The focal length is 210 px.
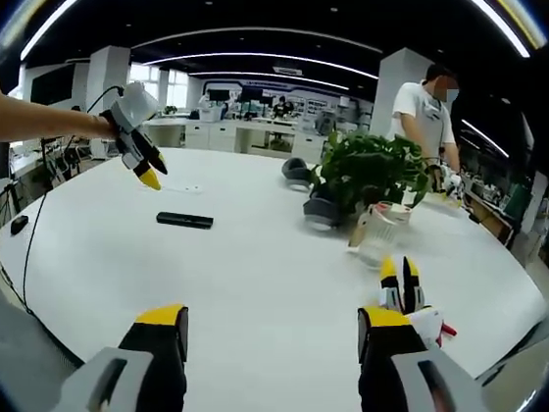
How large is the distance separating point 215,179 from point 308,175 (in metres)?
0.352

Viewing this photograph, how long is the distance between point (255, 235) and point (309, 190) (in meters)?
0.376

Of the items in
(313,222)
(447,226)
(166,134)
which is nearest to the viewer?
(313,222)

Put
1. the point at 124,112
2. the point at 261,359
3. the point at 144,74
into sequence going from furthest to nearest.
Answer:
the point at 144,74
the point at 124,112
the point at 261,359

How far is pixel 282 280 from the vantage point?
365mm

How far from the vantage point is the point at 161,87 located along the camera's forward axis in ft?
15.585

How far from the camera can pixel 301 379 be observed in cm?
19.6

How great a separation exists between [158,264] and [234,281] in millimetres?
155

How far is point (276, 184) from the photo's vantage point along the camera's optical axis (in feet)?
2.617

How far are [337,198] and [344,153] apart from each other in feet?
0.402

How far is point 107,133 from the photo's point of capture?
0.260 m

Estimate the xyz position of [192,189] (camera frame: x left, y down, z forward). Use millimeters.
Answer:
(275, -56, 660)

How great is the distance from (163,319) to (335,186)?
52.4 centimetres

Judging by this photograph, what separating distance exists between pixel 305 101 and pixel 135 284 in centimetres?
570.6

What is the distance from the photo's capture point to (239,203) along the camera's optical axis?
0.616 metres

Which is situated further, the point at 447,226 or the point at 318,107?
the point at 318,107

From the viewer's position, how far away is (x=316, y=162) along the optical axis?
8.697 feet

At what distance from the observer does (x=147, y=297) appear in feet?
0.886

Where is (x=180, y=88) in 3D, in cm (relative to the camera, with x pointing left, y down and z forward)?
(293.6, -374.6, 532.2)

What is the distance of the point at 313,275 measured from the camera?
0.385 metres

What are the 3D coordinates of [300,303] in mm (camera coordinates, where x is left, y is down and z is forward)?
(-44, 163, 318)

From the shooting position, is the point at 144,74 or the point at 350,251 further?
the point at 144,74

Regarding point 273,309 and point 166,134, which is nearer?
point 273,309
